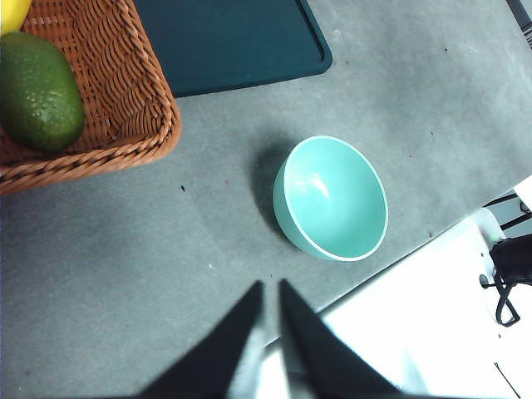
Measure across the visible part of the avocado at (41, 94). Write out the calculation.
Real span ~ 7.6 cm
Edges: (41, 38), (41, 150)
Span in pixels = 150 - 38 = 112 px
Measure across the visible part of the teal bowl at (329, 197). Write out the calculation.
Real span ~ 11.9 cm
Edges: (275, 180), (388, 218)
Span in pixels = sqrt((388 - 275)**2 + (218 - 180)**2) = 119 px
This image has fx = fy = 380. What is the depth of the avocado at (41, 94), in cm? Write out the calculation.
Distance from the camera = focal length * real span / span in pixels = 380 * 7.6 / 112 = 25.8 cm
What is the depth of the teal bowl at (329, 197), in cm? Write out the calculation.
Distance from the camera = focal length * real span / span in pixels = 380 * 11.9 / 119 = 38.0 cm
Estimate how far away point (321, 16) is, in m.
0.506
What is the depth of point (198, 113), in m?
0.362
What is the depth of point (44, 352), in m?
0.247
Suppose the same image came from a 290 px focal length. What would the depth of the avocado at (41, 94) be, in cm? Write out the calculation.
Distance from the camera = focal length * real span / span in pixels = 290 * 7.6 / 112 = 19.7 cm
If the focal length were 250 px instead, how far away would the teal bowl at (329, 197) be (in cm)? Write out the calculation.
Distance from the camera = focal length * real span / span in pixels = 250 * 11.9 / 119 = 25.0 cm
